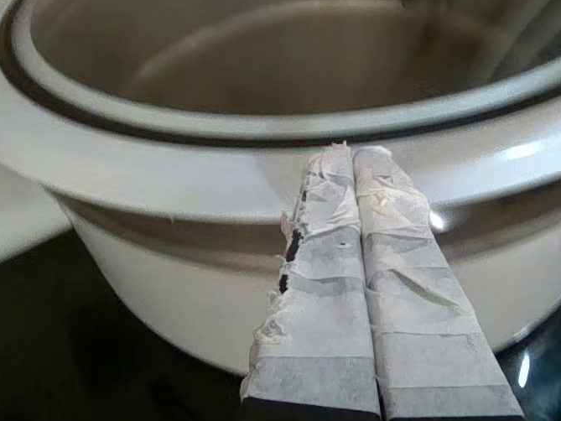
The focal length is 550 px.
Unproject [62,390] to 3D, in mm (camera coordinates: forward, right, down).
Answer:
(286, -111, 92)

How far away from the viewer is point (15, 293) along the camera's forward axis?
0.333m

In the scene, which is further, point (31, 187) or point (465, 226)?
point (31, 187)

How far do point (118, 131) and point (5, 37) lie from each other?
10.7 centimetres

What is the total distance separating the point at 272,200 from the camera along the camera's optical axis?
14.9 centimetres

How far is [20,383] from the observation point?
29.1 cm

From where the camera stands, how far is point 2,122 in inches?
7.42

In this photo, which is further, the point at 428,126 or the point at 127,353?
the point at 127,353

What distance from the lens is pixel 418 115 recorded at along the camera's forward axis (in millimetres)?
164

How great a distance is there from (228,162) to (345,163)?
0.136 feet

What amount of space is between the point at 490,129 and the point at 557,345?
16.4cm

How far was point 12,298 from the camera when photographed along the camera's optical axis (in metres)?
0.330

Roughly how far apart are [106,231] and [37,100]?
0.052m

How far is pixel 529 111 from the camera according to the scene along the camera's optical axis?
15.8 cm

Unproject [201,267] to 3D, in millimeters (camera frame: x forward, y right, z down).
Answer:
(186, -26, 19)

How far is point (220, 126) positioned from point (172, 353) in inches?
6.33

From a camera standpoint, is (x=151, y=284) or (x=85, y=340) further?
(x=85, y=340)

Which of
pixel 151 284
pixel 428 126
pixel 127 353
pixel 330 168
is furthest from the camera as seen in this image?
pixel 127 353

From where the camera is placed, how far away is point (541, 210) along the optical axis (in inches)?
7.20

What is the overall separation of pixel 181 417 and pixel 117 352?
54mm

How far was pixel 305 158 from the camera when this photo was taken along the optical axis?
0.155 metres

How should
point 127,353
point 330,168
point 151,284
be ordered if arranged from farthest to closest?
point 127,353 > point 151,284 > point 330,168

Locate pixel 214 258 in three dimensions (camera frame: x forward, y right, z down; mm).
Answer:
(182, -22, 16)
